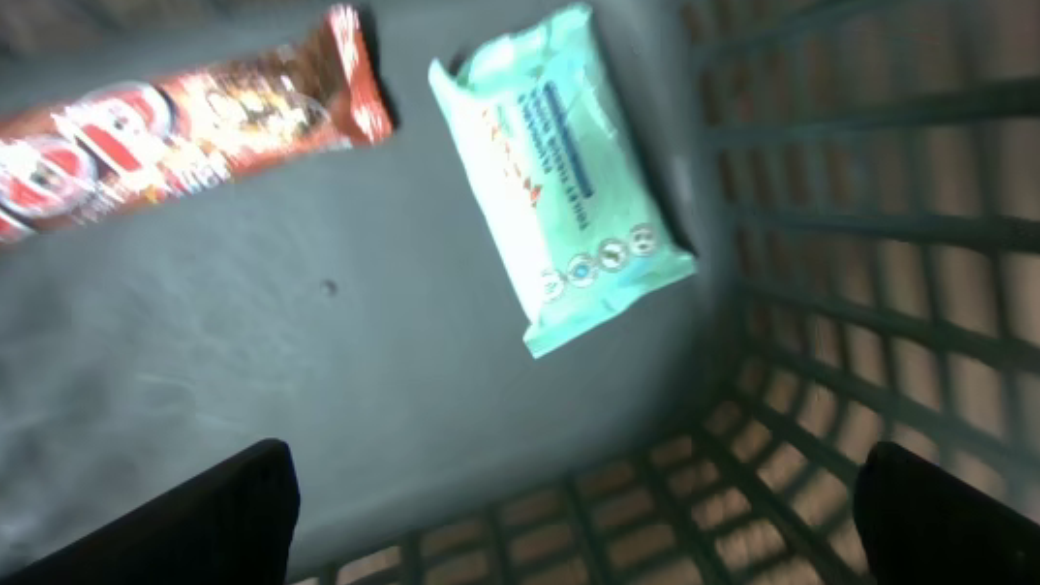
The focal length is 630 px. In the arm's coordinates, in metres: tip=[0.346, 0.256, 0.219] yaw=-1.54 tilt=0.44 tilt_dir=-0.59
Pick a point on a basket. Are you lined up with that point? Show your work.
Basket: pixel (901, 66)
Going straight down, the gripper lands at: (454, 285)
Gap right in the picture ≈ 0.113 m
Gap up in the picture ≈ 0.079 m
Picture right, in the arm's axes = (cos(yaw), sin(yaw)) = (cos(-1.54), sin(-1.54)) = (0.031, -1.000)
Picture up, in the arm's axes = (-sin(yaw), cos(yaw)) = (1.000, 0.031)
Move = gap right * picture right + gap up * picture up = 0.113 * (0.031, -1.000) + 0.079 * (1.000, 0.031) = (0.083, -0.111) m
Goal = tip + move = (0.346, 0.256) + (0.083, -0.111) = (0.429, 0.145) m
Length of the move = sqrt(0.083^2 + (-0.111)^2) = 0.139 m
Lined up (within 0.02 m)? 0.139 >= 0.02, so no
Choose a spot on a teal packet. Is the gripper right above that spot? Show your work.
Teal packet: pixel (591, 254)
Going straight down, the gripper lands at: (454, 285)
Gap right in the picture ≈ 0.055 m
Gap up in the picture ≈ 0.015 m
Picture right, in the arm's axes = (cos(yaw), sin(yaw)) = (cos(-1.54), sin(-1.54)) = (0.031, -1.000)
Picture up, in the arm's axes = (-sin(yaw), cos(yaw)) = (1.000, 0.031)
Move = gap right * picture right + gap up * picture up = 0.055 * (0.031, -1.000) + 0.015 * (1.000, 0.031) = (0.017, -0.055) m
Goal = tip + move = (0.346, 0.256) + (0.017, -0.055) = (0.363, 0.201) m
Length of the move = sqrt(0.017^2 + (-0.055)^2) = 0.058 m
Lined up (within 0.02 m)? 0.058 >= 0.02, so no
